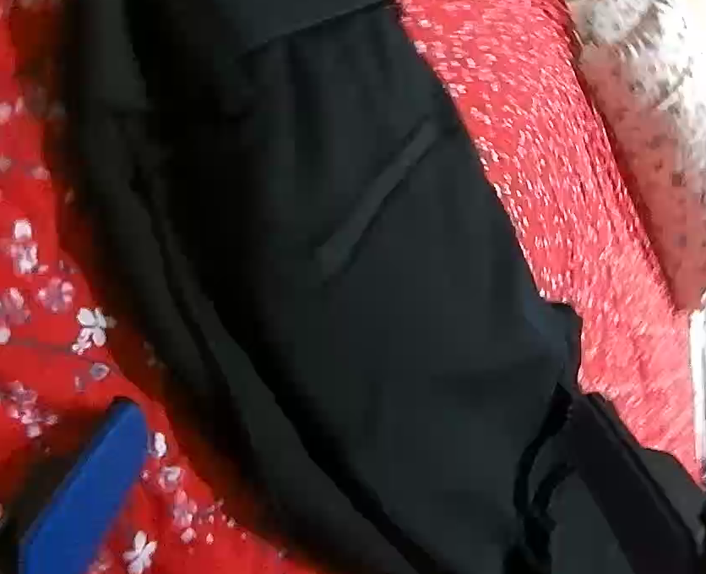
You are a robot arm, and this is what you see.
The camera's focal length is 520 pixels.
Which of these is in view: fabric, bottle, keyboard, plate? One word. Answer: Fabric
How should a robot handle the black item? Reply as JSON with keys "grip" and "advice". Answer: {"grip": "gentle pinch", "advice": "Grasp a fold of the fabric and lift slowly so it doesn't snag."}
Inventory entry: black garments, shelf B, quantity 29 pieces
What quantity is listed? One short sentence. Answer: The listed quantity is 29 pieces.
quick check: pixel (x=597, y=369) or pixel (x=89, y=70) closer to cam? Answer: Pixel (x=89, y=70).
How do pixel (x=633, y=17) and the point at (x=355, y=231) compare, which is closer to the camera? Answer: The point at (x=355, y=231).
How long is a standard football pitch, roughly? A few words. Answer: About 105 metres
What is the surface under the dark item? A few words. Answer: Red floral fabric
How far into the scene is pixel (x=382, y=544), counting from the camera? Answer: Roughly 145 mm.
